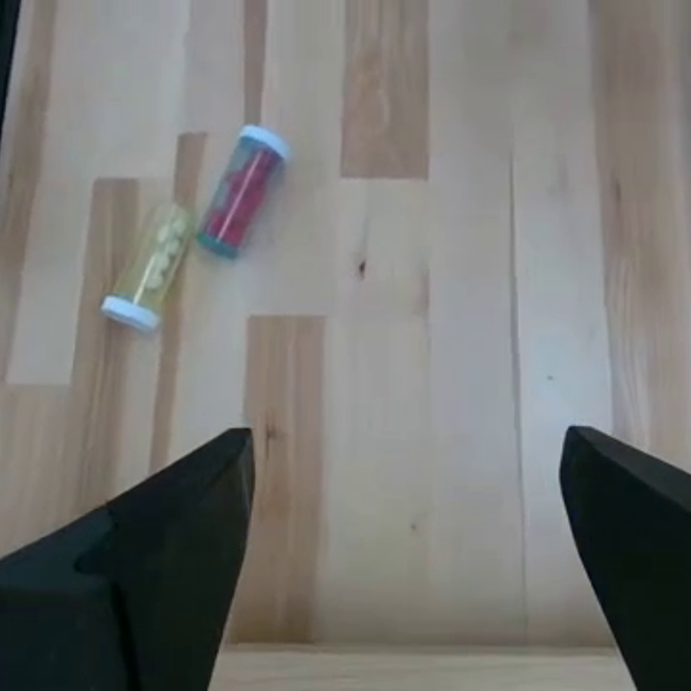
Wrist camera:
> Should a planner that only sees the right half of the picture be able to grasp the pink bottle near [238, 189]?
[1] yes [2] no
[2]
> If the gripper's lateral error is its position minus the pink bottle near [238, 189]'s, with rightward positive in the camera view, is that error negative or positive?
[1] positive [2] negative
[1]
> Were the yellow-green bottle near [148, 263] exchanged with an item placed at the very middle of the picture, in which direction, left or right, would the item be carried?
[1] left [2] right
[1]
